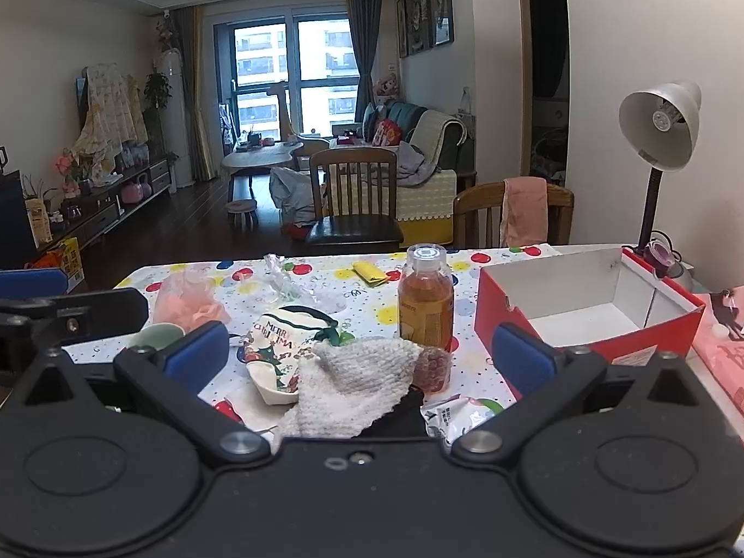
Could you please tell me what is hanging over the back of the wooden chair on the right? A pink cloth.
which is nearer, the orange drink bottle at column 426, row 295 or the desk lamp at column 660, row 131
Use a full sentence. In this photo, of the orange drink bottle at column 426, row 295 and the desk lamp at column 660, row 131, the one closer to the camera is the orange drink bottle.
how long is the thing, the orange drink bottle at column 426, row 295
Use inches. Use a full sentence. At its longest, the orange drink bottle at column 426, row 295 measures roughly 4.5 inches.
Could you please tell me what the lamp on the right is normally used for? It is normally used to light up a table or work area.
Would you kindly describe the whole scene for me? A table with a colourful dotted covering stands in the foreground, holding a bottle, an open red box, a pale textured cloth and other small items. Behind it are wooden chairs and a living area with a sofa and a large window. Dark gripper parts are visible along the bottom of the view.
